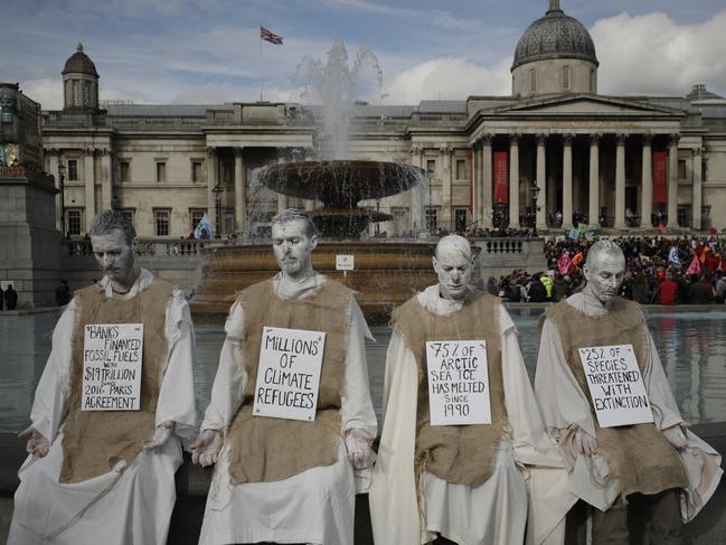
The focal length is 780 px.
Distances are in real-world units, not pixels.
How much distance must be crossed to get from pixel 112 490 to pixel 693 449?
2.86 metres

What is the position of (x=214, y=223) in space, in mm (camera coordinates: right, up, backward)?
(-11489, 3801, -60125)

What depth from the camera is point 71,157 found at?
5884cm

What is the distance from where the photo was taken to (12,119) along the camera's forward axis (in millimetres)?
21734

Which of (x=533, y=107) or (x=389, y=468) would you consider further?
(x=533, y=107)

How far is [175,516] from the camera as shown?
12.8 feet

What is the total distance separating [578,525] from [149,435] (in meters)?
2.18

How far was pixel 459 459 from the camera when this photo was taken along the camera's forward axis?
3.76 metres

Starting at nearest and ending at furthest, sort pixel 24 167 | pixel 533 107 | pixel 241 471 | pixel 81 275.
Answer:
pixel 241 471 → pixel 24 167 → pixel 81 275 → pixel 533 107

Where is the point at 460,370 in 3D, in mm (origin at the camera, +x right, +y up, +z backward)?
(497, -502, -3973)

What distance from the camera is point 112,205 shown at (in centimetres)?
5891

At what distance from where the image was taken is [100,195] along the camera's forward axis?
6031 centimetres

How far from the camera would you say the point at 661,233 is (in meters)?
51.7

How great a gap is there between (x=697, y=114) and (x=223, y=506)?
66.5 meters

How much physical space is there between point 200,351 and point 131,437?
576 cm

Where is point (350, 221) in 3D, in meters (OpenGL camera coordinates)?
(-0.28, 1.15, -17.44)

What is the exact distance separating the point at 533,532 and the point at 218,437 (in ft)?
5.25

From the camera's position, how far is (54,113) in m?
59.7

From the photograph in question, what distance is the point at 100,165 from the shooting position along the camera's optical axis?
59.5 metres

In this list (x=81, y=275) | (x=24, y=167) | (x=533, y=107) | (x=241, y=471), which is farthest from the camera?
(x=533, y=107)

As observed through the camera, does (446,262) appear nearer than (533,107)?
Yes

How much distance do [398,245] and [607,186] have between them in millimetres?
51162

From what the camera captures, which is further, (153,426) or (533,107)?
(533,107)
